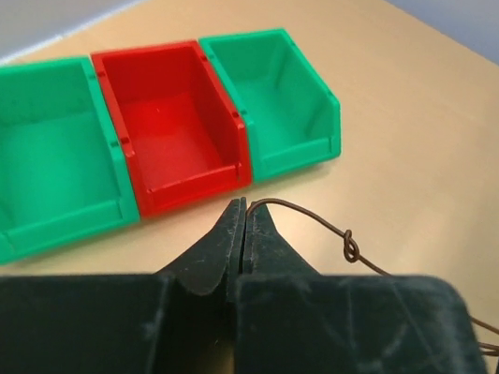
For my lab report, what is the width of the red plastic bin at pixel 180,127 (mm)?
About 119 mm.
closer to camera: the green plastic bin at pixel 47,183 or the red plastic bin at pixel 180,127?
The green plastic bin.
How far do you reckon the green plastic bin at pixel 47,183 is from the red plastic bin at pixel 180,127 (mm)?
About 157 mm.
